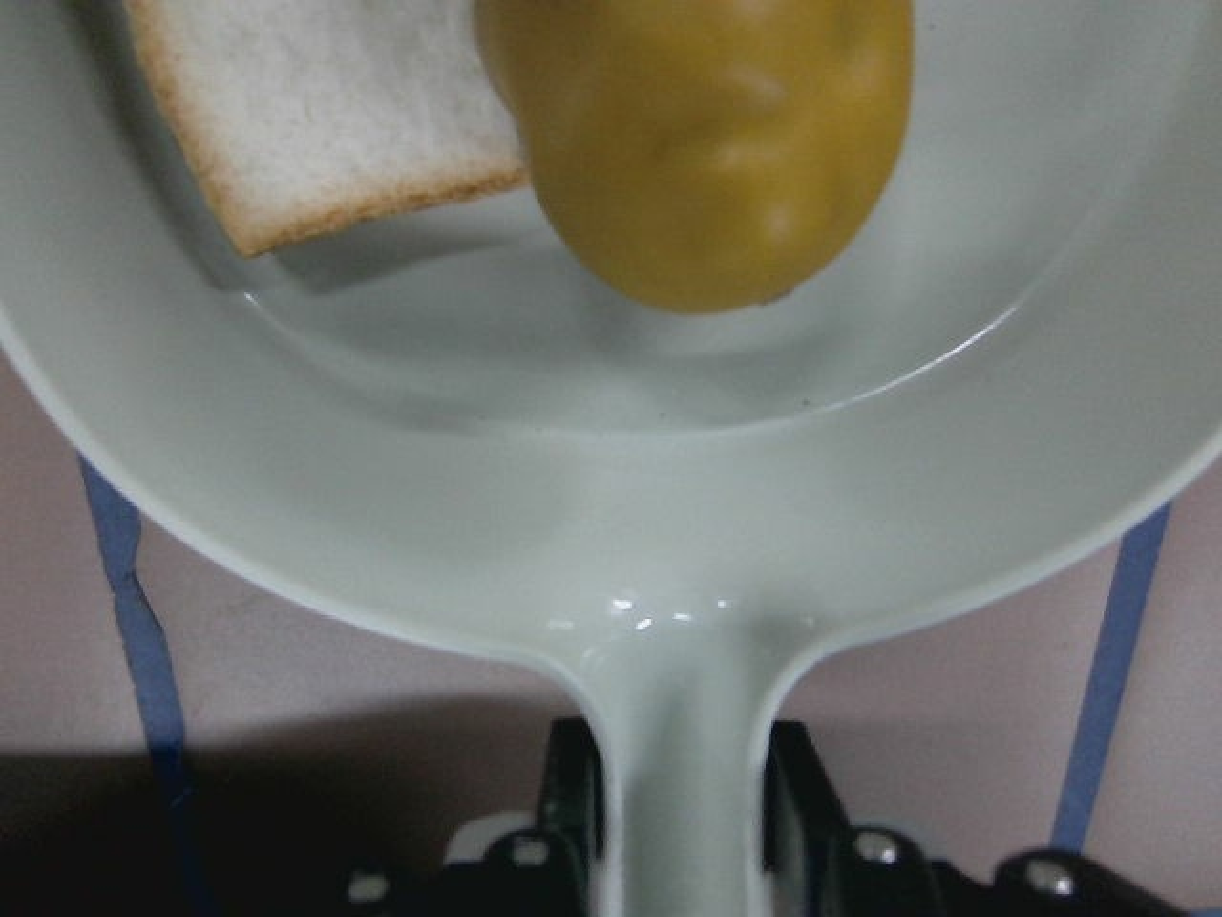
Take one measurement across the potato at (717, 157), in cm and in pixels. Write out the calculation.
Physical size ≈ 5.7 cm
Opposite edges: (526, 157), (898, 157)
Apparent size = 898 − 526 = 372 px
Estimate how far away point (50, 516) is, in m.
0.20
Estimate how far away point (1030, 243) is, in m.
0.18
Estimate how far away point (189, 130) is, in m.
0.15
